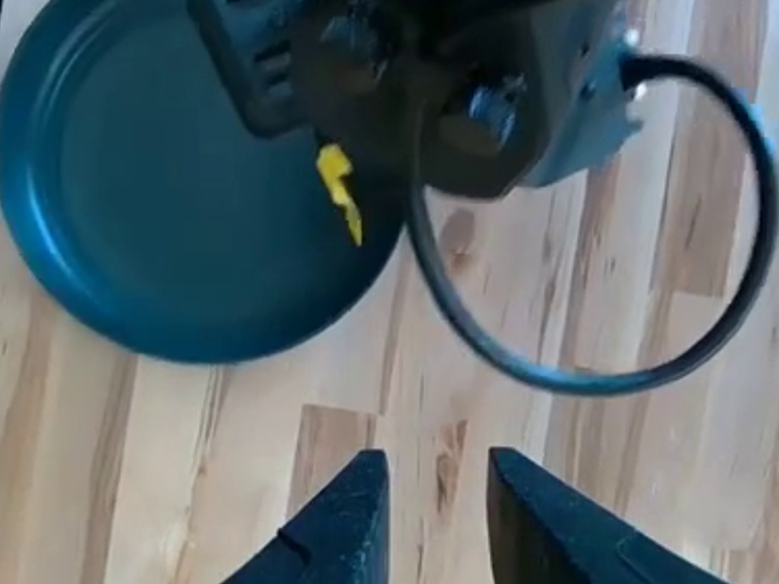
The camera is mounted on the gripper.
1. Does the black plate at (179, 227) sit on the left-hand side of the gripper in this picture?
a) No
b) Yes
b
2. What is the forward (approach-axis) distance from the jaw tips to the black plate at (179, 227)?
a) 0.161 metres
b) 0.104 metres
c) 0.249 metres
c
